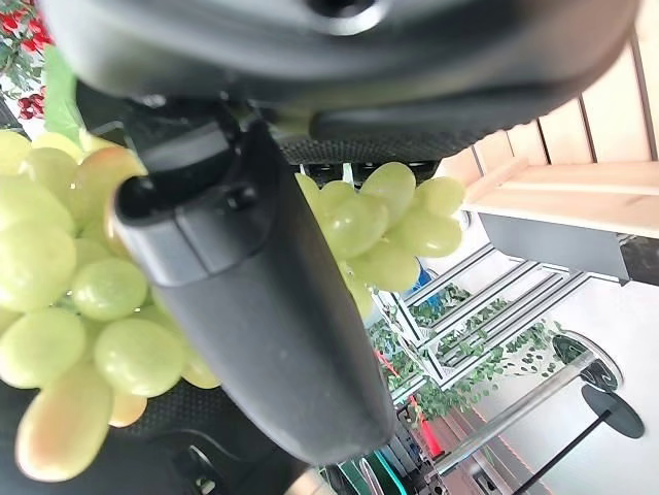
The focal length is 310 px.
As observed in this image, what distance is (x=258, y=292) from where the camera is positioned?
60 millimetres

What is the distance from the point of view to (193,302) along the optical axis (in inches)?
2.36

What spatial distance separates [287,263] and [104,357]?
0.246 ft

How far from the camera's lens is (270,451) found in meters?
0.162

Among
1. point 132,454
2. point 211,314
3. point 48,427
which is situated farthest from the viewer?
point 132,454

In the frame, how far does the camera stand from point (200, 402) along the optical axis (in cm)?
15.3

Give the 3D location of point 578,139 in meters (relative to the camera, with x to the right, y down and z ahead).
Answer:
(0.338, -0.158, 0.411)

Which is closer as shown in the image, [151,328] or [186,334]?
[186,334]

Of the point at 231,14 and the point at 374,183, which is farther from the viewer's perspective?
the point at 374,183

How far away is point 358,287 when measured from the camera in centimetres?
11.8

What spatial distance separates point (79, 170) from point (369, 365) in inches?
4.62

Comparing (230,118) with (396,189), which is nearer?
(230,118)

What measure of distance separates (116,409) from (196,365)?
0.102ft

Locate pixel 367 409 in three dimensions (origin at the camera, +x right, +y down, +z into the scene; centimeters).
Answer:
(1.1, 4.2, 8.6)

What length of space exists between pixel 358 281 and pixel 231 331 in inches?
2.52

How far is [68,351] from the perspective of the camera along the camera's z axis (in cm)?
9.4

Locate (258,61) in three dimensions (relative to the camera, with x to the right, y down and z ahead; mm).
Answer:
(-10, -28, 45)

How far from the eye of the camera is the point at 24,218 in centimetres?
9.3

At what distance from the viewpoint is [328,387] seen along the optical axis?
0.249ft

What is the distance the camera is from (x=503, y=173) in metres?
0.496

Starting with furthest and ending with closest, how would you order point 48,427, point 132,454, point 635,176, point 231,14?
point 635,176 → point 132,454 → point 48,427 → point 231,14

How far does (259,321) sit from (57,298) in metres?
0.078

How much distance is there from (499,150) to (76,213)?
0.585 meters
